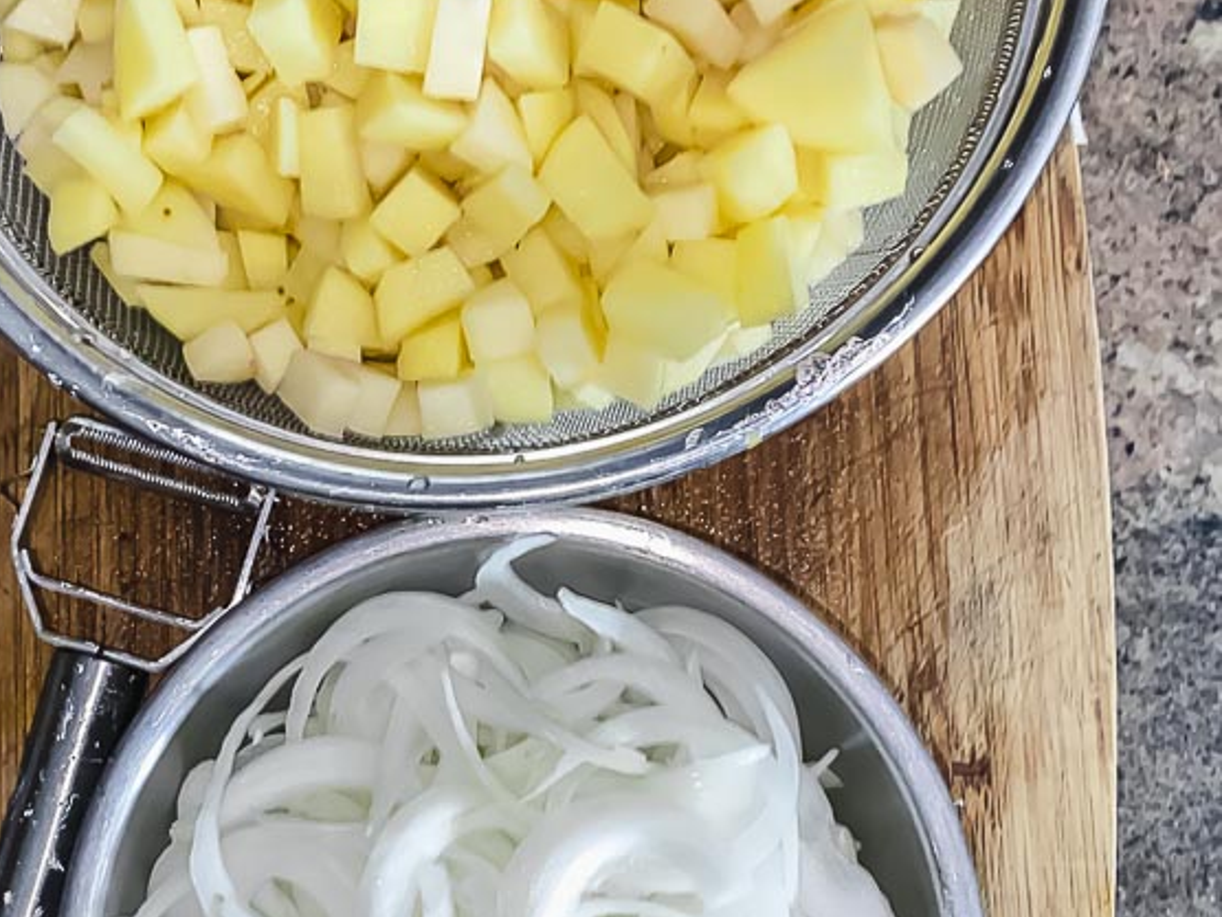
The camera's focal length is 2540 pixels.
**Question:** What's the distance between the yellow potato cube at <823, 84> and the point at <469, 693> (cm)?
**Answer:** 14.5 cm.

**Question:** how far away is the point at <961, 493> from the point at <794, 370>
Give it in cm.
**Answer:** 6.3 cm.

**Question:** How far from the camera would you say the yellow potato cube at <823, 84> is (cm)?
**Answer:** 49.5 cm.

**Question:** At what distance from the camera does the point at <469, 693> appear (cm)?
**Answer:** 52.8 cm.

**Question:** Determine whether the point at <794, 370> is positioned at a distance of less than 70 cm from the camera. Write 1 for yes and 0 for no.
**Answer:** 1

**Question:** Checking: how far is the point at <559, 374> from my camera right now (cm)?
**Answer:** 51.1 cm.

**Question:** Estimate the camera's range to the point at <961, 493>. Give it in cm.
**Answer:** 55.4 cm.

